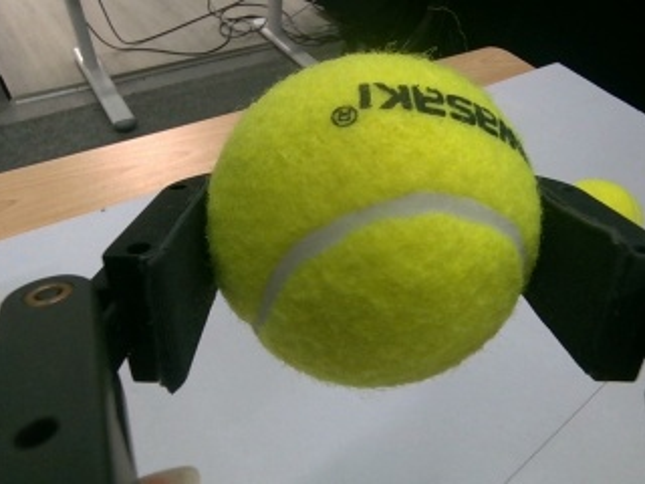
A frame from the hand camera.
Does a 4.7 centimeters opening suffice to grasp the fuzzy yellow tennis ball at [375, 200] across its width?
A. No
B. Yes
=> A
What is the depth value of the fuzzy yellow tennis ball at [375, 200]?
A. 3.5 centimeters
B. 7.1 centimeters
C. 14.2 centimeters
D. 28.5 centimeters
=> B
